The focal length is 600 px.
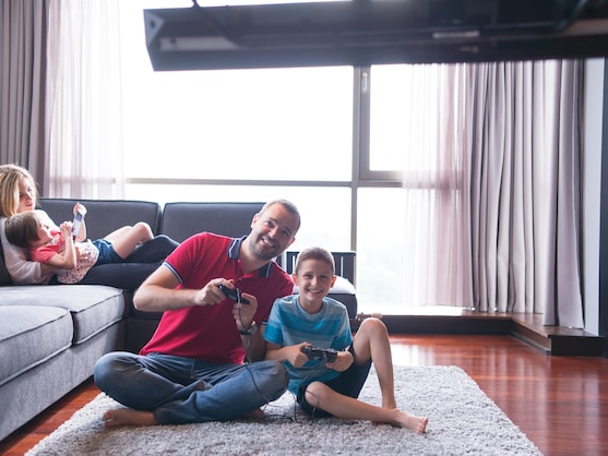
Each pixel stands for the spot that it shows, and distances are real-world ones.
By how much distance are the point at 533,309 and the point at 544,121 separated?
47.3 inches

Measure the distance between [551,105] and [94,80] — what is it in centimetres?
297

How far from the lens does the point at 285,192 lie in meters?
4.23

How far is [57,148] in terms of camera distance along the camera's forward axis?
4002 millimetres

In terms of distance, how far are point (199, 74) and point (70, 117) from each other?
0.91m

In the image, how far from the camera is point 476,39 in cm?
120

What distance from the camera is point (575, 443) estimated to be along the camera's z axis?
1.84 metres

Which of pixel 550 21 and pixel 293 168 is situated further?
pixel 293 168

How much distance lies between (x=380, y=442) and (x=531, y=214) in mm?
2553

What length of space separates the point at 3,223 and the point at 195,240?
1401 millimetres

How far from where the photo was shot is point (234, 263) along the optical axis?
1925 millimetres

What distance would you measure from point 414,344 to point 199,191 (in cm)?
182

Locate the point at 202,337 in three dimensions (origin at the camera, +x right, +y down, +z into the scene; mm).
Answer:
(-325, 351, 1932)

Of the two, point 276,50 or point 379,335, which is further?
point 379,335

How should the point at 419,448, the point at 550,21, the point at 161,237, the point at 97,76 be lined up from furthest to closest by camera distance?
the point at 97,76 > the point at 161,237 > the point at 419,448 > the point at 550,21

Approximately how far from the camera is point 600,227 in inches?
129

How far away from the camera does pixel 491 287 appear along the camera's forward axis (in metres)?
3.88

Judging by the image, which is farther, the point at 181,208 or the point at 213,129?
the point at 213,129

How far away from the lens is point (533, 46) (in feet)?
3.93

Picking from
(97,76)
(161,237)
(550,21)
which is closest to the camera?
(550,21)

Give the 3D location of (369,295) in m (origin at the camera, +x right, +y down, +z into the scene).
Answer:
(0.46, 0.47, 4.21)

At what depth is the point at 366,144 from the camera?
416 cm

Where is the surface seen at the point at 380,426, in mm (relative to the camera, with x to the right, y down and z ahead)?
(237, 615, 1874)
